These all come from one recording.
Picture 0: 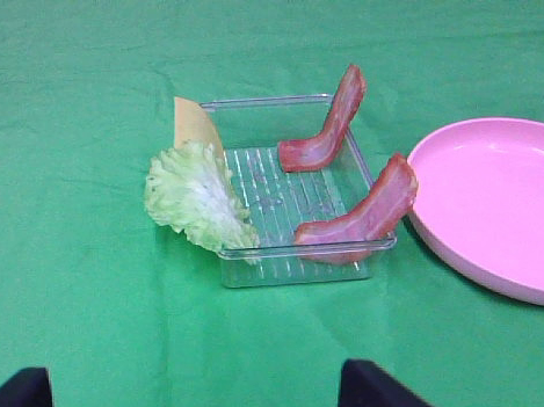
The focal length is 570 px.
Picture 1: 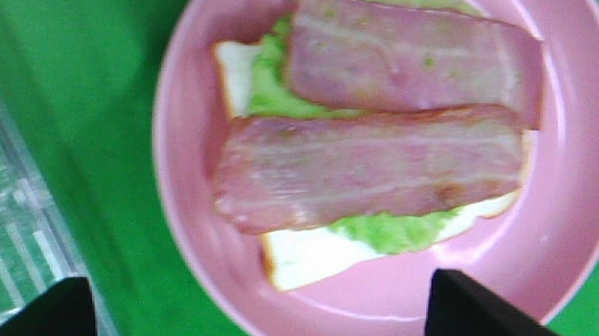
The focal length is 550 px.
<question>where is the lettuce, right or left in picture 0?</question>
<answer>left</answer>
